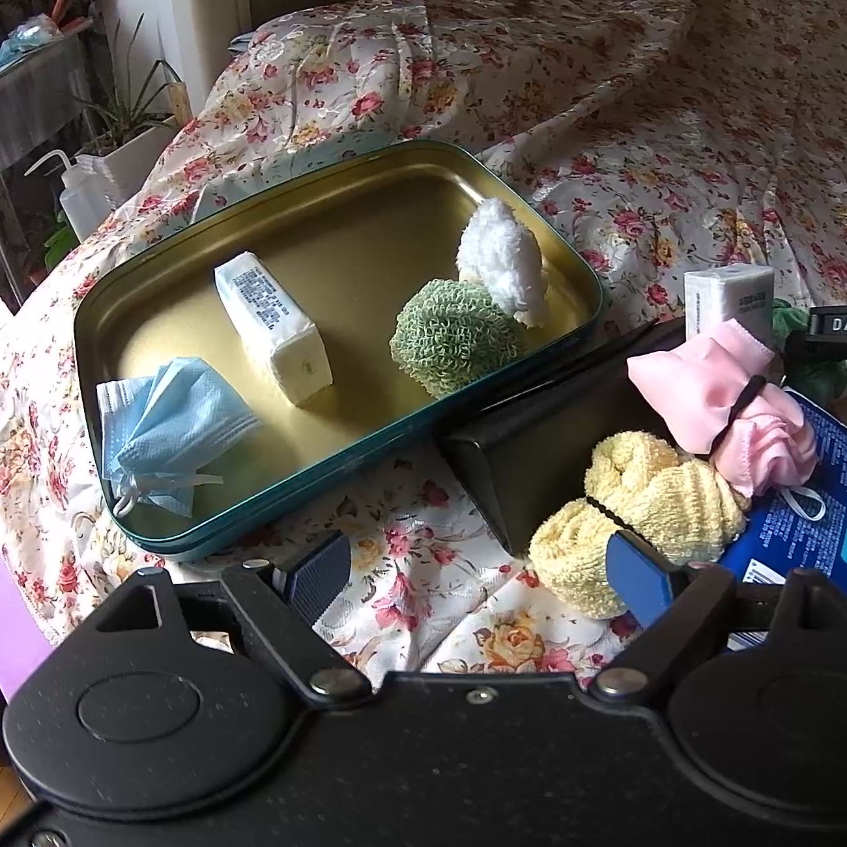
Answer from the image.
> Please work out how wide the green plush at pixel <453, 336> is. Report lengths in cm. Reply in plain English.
Just about 5.5 cm.
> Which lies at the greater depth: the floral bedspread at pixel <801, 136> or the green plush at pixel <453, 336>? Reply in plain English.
The floral bedspread is farther.
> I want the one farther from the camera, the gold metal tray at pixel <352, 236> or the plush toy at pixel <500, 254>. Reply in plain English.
Probably the gold metal tray.
